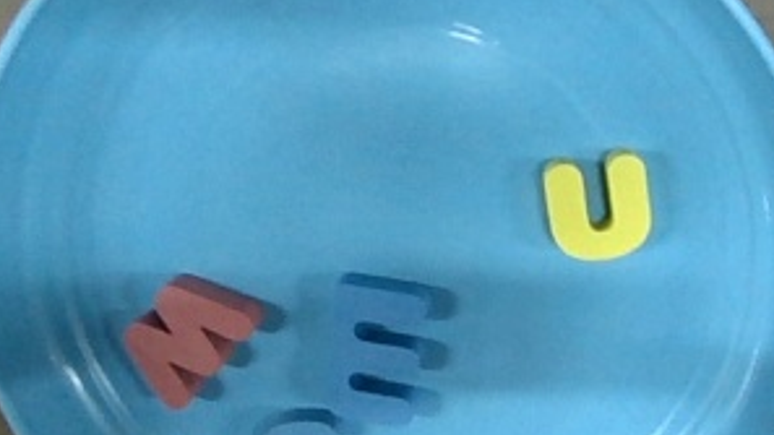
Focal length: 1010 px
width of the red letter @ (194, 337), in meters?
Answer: 0.024 m.
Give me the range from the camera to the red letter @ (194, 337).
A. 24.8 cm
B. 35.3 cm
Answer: A
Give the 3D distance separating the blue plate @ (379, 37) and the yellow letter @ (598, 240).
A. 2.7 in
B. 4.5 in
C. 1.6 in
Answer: A
